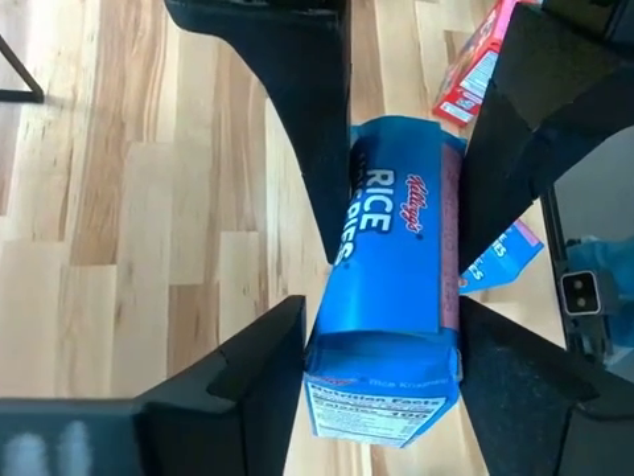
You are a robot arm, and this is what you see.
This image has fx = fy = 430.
(1) What's the range from the camera to the point at 550,249 in m? Answer in a sentence.
Solution: Looking through the camera, the point at 550,249 is about 0.472 metres away.
(2) Next, the distance between the point at 369,361 and the point at 485,333. Answer in m. Answer in a sentence.
Solution: Measured in 3D, the distance from the point at 369,361 to the point at 485,333 is 0.027 metres.
(3) distance from the point at 223,24 to the point at 605,236 in m? Answer in a sentence.
Solution: Taking depth into account, the point at 223,24 and the point at 605,236 are 1.734 metres apart.
(4) What depth would a depth sensor at the camera report for the point at 5,25 in m? Tell me briefly.
Solution: The point at 5,25 is at a depth of 0.426 metres.
(5) Estimate the distance between the camera and the point at 614,50. Answer in m. Answer in a sentence.
Solution: The range from the camera to the point at 614,50 is 0.071 metres.
(6) What's the as-the-crow-flies distance from the point at 550,249 to the point at 5,25 in m? Answer in a sentence.
Solution: A string stretched from the point at 550,249 to the point at 5,25 would measure 0.605 metres.
(7) Estimate the camera's range to the point at 605,236. Answer in m. Tell me briefly.
Solution: The point at 605,236 is at a depth of 1.454 metres.
(8) Quick one: the point at 369,361 nearer the lens than the point at 223,24? Reply YES or NO.
Solution: NO
